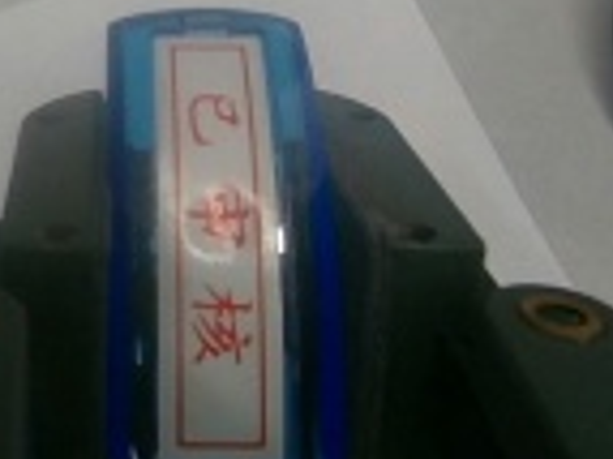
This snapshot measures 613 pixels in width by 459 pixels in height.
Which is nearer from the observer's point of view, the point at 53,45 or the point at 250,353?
the point at 250,353

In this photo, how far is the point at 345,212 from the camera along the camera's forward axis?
0.081m

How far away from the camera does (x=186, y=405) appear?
7.7 centimetres

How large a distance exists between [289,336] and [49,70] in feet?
0.260

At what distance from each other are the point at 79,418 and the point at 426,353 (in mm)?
28

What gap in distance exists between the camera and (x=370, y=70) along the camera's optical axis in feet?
0.480

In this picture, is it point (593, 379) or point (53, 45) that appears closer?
point (593, 379)

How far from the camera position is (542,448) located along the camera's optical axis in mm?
63

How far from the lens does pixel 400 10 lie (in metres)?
0.150

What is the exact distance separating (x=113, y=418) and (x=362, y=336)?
21 mm

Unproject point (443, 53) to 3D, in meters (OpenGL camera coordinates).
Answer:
(0.021, 0.027, -0.148)

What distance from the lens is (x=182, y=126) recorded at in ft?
0.256

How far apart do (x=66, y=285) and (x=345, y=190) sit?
0.99 inches

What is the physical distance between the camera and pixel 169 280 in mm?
76

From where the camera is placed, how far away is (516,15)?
0.152 meters

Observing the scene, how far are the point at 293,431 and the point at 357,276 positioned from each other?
0.046ft

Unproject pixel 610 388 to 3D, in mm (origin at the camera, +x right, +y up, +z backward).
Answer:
(19, -10, -67)

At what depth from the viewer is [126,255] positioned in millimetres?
78

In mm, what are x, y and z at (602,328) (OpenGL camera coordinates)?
(21, -7, -75)

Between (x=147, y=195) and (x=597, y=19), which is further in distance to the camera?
(x=597, y=19)

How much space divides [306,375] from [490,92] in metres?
0.079
